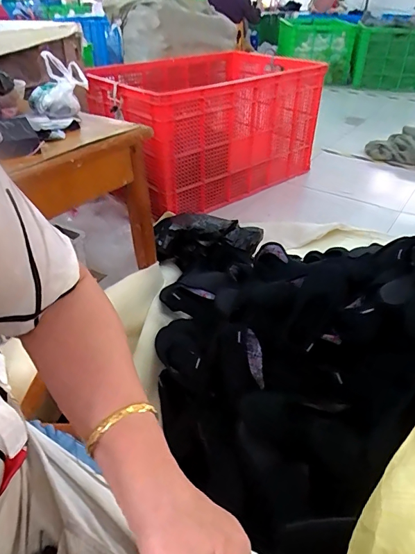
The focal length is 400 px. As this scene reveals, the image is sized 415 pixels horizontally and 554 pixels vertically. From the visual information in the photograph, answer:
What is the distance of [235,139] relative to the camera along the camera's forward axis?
5.558ft

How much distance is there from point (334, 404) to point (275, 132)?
164.3 centimetres

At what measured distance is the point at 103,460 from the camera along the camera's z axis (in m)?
0.30

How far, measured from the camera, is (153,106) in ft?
4.78

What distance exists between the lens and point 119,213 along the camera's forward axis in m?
1.69

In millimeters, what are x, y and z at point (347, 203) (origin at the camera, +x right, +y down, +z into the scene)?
(654, -346, 1857)

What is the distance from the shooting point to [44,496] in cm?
35.7

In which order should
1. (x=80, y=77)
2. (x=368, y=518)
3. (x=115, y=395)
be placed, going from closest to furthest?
(x=115, y=395) < (x=368, y=518) < (x=80, y=77)

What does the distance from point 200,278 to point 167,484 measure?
3.186 ft

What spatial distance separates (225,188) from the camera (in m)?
1.80

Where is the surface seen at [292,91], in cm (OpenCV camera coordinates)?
(41.7, -90.7, 194.7)

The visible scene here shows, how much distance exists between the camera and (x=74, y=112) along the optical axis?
0.96 m

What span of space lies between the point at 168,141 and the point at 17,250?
1.38 m

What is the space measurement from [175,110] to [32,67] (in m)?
0.52

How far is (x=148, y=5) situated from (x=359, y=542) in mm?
2614

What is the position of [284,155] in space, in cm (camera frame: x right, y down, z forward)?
(41.1, -64.6, 210.6)

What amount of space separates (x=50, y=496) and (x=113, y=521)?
0.06 m

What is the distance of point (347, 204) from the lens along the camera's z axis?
185.8 centimetres

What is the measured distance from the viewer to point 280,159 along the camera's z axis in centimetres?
208.7

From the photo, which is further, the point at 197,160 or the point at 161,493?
the point at 197,160

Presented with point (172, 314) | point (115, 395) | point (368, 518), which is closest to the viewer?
point (115, 395)

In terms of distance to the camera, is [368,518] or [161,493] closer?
[161,493]

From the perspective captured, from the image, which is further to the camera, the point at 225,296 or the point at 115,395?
the point at 225,296
